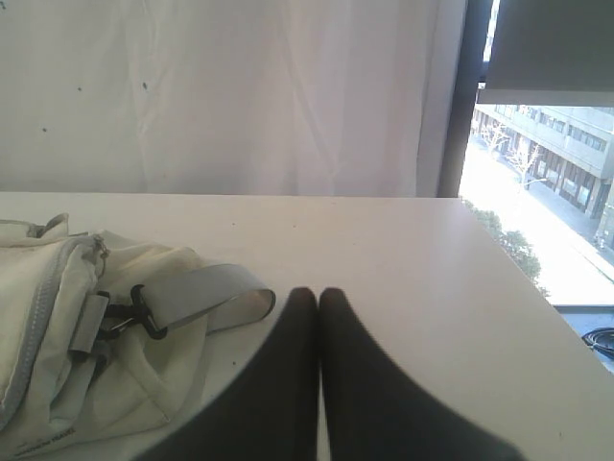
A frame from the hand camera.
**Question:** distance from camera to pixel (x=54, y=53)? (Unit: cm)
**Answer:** It's about 69.8 cm away.

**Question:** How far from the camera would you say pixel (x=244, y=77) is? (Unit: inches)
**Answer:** 29.0 in, roughly.

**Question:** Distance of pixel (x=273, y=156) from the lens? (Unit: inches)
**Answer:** Roughly 31.3 in.

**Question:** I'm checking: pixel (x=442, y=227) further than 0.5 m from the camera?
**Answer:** Yes

